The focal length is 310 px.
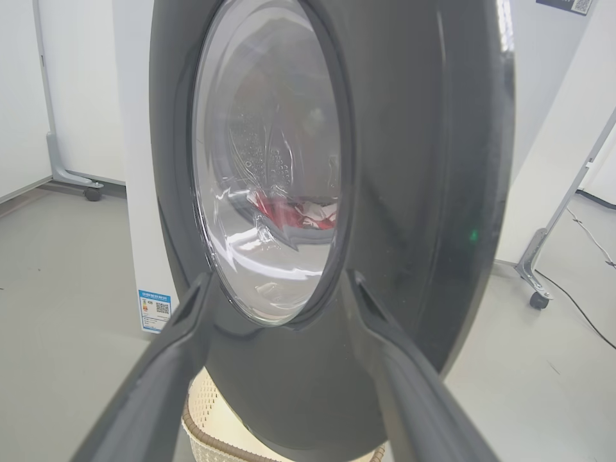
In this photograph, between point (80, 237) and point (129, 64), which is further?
point (80, 237)

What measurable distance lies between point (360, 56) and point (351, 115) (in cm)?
2.0

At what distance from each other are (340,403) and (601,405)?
97.4cm

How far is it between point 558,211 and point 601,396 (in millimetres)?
581

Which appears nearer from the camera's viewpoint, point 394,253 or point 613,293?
point 394,253

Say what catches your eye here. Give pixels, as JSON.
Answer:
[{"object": "door", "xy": [428, 193]}]

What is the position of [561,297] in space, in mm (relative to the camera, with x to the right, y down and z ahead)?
(941, 249, 1223)

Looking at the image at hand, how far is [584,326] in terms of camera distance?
42.27 inches

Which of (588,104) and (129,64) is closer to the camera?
(129,64)

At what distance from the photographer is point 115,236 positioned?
0.95 meters

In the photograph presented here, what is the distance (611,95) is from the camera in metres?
0.93

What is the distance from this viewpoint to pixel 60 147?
1.06m

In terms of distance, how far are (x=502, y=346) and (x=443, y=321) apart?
952 millimetres

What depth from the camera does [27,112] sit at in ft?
2.96

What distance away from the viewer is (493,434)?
0.62m

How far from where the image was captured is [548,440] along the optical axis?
0.64 metres

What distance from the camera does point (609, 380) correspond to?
853mm

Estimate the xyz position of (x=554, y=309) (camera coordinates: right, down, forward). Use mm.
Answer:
(851, 273, 1134)
